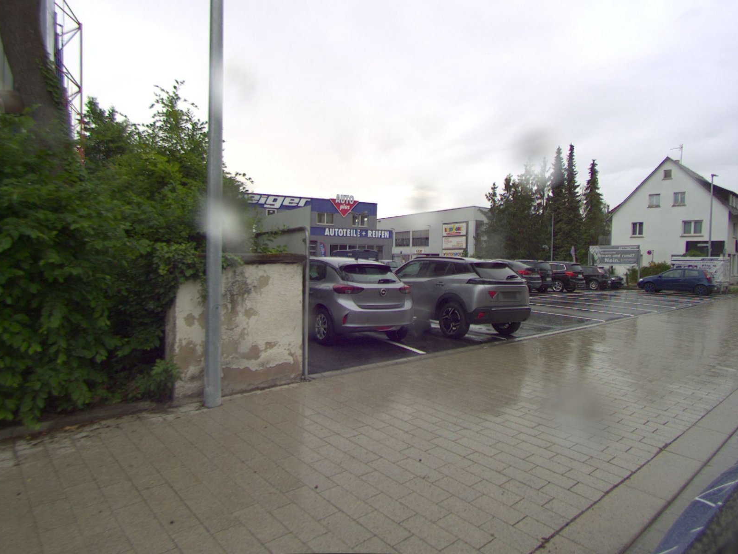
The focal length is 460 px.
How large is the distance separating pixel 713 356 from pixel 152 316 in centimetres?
899

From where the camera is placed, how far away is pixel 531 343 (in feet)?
28.6

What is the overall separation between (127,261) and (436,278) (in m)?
6.22

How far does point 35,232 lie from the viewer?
10.2ft

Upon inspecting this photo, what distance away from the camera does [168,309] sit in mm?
4431

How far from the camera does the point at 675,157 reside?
45.7 m

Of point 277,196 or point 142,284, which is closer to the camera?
point 142,284

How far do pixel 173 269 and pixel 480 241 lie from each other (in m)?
66.0

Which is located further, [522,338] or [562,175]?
[562,175]

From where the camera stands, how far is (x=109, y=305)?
470 cm

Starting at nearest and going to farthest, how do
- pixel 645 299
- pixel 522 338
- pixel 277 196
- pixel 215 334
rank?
1. pixel 215 334
2. pixel 522 338
3. pixel 645 299
4. pixel 277 196

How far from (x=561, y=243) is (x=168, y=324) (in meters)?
56.5

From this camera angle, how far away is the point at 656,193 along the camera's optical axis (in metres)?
47.2

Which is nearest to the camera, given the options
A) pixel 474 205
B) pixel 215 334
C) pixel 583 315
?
pixel 215 334

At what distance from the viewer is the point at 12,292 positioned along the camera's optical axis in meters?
3.22

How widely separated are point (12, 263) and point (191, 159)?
12.8ft

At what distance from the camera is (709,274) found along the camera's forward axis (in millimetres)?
26374

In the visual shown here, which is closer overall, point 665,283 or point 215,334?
point 215,334

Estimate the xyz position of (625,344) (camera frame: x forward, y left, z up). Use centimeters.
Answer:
(909, -490, -124)

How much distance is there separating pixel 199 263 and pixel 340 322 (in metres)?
3.33

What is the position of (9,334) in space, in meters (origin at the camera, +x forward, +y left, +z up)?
(3.17, 2.59, -0.40)

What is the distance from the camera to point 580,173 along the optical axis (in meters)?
54.1

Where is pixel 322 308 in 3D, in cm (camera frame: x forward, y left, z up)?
(765, 79, -50)
